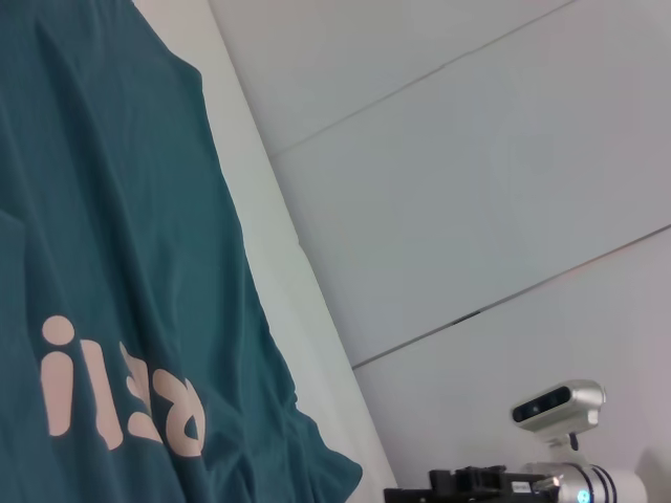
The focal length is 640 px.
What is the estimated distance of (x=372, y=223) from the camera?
0.99 meters

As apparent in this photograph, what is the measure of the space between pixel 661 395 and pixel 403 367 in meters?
0.33

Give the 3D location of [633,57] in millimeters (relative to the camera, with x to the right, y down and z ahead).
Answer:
(442, -289, 935)

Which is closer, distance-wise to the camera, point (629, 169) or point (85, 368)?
point (85, 368)

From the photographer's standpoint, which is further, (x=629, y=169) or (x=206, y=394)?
(x=629, y=169)

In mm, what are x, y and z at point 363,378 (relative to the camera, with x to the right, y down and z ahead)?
(51, 181, 938)

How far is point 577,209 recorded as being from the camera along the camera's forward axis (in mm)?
906

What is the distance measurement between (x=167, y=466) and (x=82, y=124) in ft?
0.71

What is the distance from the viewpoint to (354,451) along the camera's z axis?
711 millimetres

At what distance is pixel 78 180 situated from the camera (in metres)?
0.37

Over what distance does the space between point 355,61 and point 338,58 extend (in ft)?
0.11

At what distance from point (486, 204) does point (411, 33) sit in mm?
322

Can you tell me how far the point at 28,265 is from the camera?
274mm

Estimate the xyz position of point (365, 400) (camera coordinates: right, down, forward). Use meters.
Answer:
(0.053, 0.211, 0.927)

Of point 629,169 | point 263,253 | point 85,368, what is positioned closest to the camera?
point 85,368

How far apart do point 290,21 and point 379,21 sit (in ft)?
0.53

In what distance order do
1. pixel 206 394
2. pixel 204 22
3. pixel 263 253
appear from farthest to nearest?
pixel 204 22, pixel 263 253, pixel 206 394

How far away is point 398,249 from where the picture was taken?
3.185ft

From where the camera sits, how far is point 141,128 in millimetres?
516

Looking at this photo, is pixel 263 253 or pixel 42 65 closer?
pixel 42 65

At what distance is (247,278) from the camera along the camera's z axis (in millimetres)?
595

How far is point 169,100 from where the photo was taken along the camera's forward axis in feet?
2.08

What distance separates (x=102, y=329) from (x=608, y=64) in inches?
34.34
